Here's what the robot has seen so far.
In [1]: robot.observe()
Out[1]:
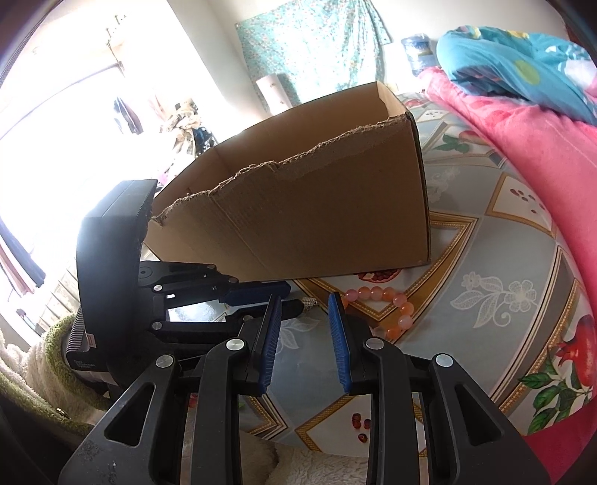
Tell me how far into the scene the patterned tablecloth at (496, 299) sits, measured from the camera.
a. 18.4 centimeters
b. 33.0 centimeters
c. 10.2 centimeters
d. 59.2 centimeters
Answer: c
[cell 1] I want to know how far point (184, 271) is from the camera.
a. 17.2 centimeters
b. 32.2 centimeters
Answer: a
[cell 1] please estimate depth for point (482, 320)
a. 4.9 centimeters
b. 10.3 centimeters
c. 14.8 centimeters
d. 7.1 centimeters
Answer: b
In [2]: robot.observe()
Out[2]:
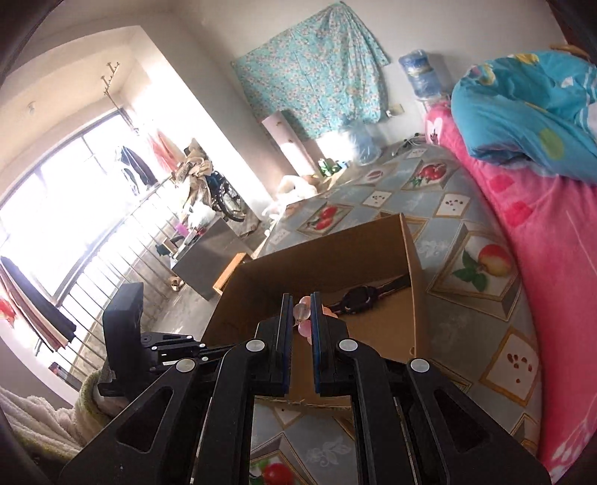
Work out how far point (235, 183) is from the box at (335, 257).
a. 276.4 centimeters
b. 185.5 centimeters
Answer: b
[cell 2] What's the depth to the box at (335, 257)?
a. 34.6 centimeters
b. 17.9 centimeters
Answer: a
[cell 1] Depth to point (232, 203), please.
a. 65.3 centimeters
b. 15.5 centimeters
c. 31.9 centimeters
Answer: b
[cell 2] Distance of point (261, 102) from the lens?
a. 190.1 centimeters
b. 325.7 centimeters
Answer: a
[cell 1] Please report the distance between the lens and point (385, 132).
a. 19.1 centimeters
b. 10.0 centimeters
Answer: b
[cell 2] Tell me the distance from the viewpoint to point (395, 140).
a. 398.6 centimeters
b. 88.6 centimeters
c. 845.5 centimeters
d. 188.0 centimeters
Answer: d
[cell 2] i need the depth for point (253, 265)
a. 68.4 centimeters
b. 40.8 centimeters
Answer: b
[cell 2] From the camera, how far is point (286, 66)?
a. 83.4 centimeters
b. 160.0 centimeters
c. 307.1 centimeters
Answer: b
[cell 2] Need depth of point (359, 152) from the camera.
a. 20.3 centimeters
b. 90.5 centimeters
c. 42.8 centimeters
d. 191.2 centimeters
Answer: d
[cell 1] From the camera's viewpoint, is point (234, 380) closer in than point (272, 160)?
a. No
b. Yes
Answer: b
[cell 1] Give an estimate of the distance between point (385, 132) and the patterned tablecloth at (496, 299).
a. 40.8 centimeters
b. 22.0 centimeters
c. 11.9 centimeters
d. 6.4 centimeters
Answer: c
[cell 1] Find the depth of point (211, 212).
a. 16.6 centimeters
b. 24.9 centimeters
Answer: a
